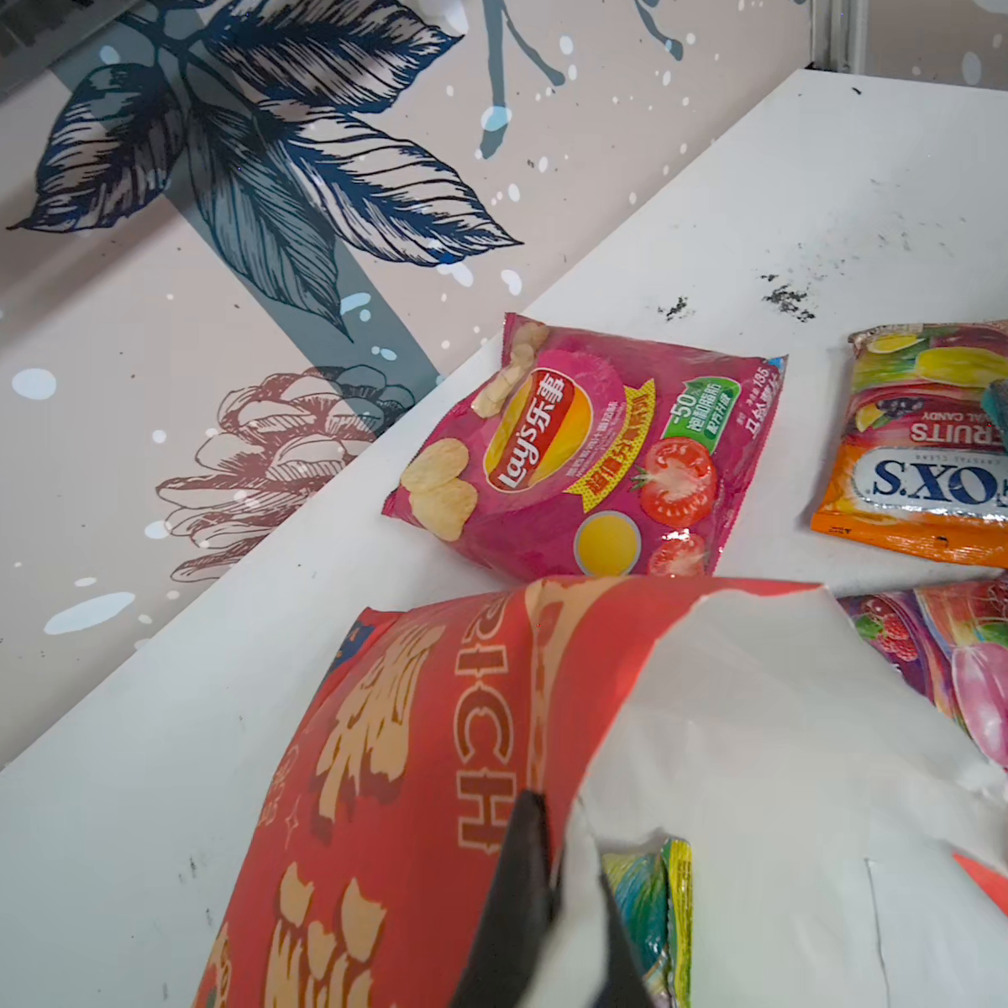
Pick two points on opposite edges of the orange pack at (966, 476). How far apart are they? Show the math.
True size ≈ 14.2 cm
Opposite edges: (962, 562), (974, 324)
Apparent size = √((974 − 962)² + (562 − 324)²) = 238 px
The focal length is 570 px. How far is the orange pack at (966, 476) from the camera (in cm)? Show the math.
Depth = focal length × true size / apparent size = 570 × 14.2 / 238 = 34.0 cm
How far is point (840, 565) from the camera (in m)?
0.339
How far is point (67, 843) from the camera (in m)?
0.434
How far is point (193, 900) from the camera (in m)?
0.373
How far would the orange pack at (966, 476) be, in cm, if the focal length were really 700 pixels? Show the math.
Depth = focal length × true size / apparent size = 700 × 14.2 / 238 = 41.8 cm
